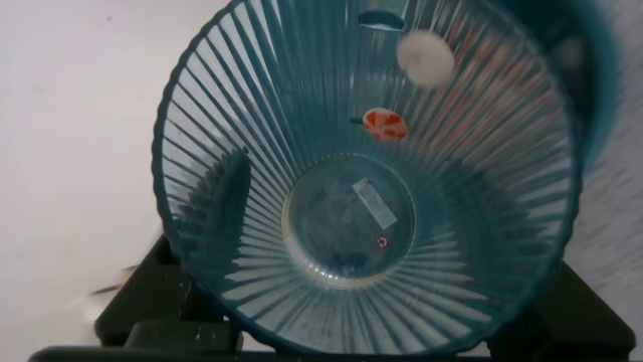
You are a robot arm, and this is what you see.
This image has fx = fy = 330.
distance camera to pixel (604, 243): 18.0 cm
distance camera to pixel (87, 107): 33.2 cm
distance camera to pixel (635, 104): 16.2 cm
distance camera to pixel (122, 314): 6.6 cm
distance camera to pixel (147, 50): 32.1 cm
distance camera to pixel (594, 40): 11.3 cm
